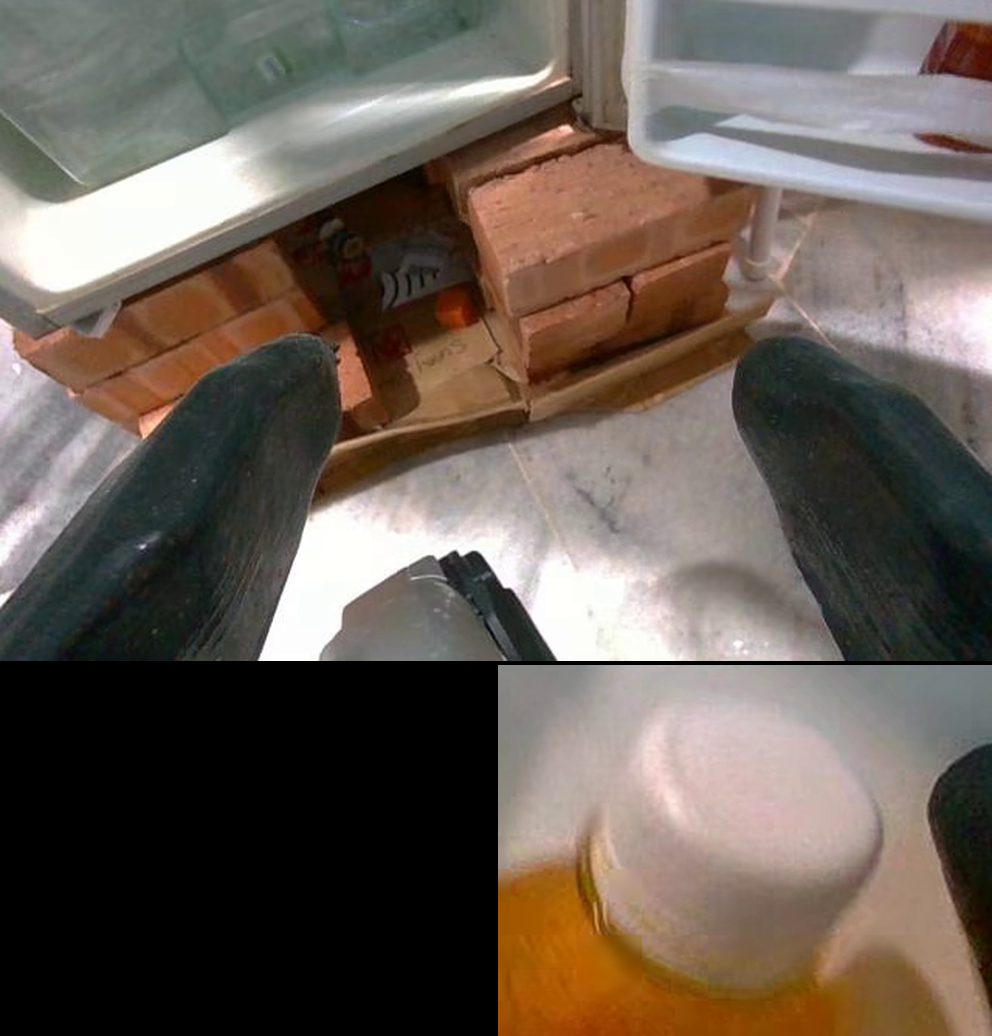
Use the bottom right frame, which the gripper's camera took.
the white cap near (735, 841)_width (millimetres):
28
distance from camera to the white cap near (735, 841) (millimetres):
81
